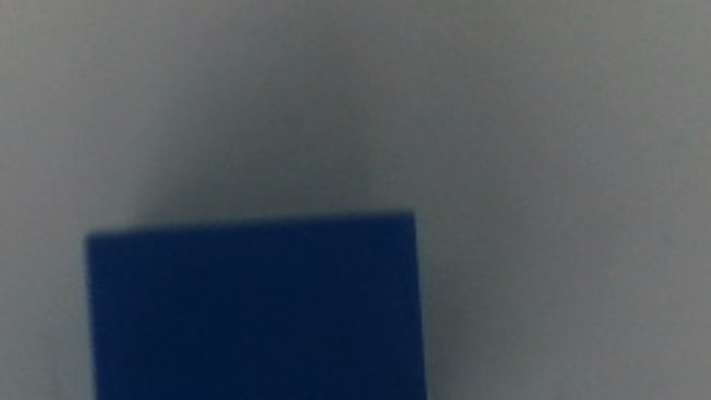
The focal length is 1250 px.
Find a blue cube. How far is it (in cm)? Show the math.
Position in the image: (254, 313)
Endpoints: (96, 398), (423, 376)
Span in the image = sqrt((423 - 96)^2 + (398 - 376)^2) = 328 px
Physical span ≈ 5.1 cm
Depth = focal length * physical span / span in the image = 1250 * 5.1 / 328 = 19.4 cm
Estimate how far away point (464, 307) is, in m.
0.235
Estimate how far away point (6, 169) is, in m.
0.230
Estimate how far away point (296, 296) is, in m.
0.191
